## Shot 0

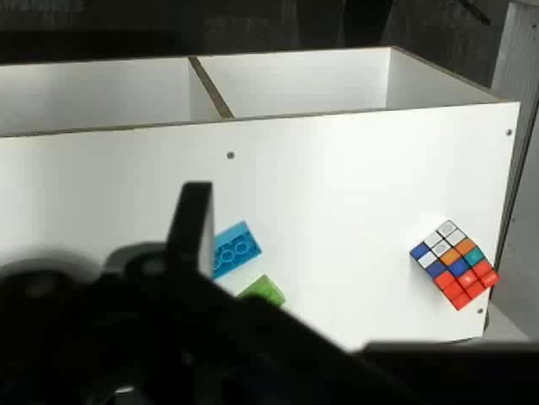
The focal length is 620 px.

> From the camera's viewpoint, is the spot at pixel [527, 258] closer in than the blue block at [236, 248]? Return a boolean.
False
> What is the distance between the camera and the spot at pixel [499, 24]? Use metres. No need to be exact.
1.61
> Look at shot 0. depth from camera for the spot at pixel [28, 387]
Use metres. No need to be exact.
0.09
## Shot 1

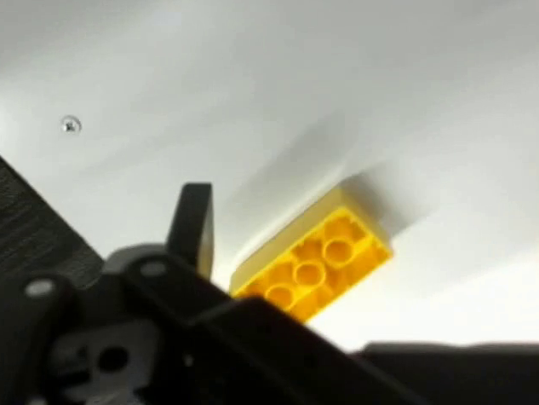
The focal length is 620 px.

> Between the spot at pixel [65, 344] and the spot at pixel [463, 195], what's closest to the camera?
spot at pixel [65, 344]
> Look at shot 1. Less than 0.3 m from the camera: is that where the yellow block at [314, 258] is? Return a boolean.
True
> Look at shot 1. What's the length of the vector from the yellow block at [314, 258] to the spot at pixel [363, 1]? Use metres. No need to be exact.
0.10
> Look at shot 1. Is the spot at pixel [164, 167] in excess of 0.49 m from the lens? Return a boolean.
False
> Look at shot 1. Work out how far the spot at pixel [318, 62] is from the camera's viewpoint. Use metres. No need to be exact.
0.24
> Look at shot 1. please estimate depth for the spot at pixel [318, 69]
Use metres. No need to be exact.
0.24
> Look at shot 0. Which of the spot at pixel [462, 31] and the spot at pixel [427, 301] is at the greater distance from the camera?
spot at pixel [462, 31]
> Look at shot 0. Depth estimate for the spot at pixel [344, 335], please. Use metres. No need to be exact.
0.71
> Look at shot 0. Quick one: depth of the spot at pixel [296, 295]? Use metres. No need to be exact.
0.68
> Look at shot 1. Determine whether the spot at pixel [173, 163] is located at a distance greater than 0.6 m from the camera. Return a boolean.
False
